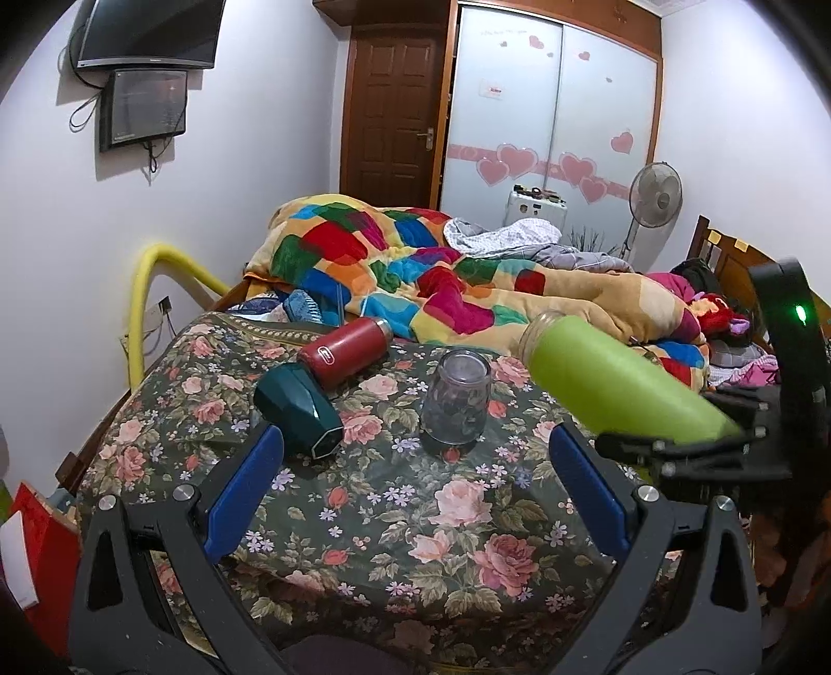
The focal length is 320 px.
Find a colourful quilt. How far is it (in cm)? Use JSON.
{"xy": [442, 280], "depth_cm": 75.9}
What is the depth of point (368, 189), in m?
2.688
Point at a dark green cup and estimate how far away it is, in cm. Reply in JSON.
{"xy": [301, 415], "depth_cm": 28.2}
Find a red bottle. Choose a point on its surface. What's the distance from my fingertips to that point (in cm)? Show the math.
Where the fingertips would meet: at (415, 418), depth ≈ 13.1 cm
Red bottle: at (345, 350), depth ≈ 37.6 cm
Forward = object depth - fingertip depth = 37.6 - 13.1 = 24.5 cm
Right of the fingertips ≈ -8.5 cm
Down from the fingertips ≈ -1.6 cm
Total distance = sqrt(forward^2 + right^2 + down^2) = sqrt(24.5^2 + (-8.5)^2 + (-1.6)^2) = 26.0 cm
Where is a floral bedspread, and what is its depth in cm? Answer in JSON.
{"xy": [415, 519], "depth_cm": 26.0}
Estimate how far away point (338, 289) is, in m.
0.695
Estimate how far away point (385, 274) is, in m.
0.847
